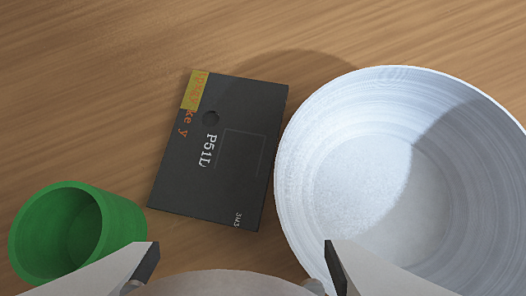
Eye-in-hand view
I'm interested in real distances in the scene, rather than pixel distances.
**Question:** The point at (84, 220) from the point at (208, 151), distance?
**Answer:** 3.7 inches

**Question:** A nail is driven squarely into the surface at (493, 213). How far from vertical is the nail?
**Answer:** 57°

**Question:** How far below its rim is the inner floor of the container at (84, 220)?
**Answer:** 1.6 inches

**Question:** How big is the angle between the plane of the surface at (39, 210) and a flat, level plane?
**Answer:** 90°

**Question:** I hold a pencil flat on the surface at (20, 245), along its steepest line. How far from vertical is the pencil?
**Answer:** 0°

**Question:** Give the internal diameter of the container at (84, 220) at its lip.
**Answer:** 1.9 inches

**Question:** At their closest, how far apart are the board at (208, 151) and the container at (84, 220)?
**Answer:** 0.2 inches

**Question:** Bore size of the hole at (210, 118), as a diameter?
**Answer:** 0.5 inches

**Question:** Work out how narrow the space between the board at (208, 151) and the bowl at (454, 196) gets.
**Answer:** 0.7 inches

